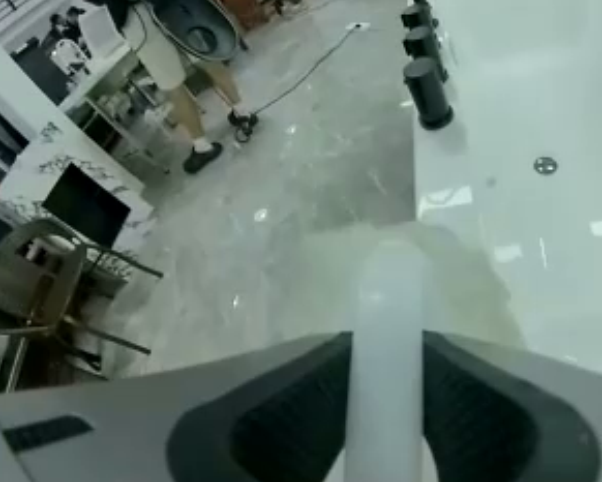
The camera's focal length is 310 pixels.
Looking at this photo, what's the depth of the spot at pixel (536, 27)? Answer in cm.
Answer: The spot at pixel (536, 27) sits about 74.3 centimeters away.
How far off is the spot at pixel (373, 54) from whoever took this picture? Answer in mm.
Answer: It's 1621 millimeters away.
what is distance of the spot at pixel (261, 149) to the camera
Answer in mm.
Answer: Looks like 1673 millimeters.
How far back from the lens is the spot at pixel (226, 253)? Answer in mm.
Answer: Approximately 1391 millimeters.
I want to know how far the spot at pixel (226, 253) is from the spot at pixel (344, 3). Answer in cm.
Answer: I get 256.5 centimeters.
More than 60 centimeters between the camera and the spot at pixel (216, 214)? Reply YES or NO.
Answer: YES
